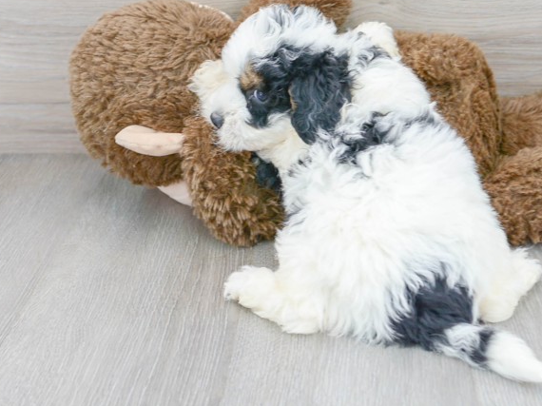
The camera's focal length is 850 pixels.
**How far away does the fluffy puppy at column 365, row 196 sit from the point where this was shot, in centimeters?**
65

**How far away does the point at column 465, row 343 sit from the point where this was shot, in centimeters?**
61

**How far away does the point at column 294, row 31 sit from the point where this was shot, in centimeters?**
67

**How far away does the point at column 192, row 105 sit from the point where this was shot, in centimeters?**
75

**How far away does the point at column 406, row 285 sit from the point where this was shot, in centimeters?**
62

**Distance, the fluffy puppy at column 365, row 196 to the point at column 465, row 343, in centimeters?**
13

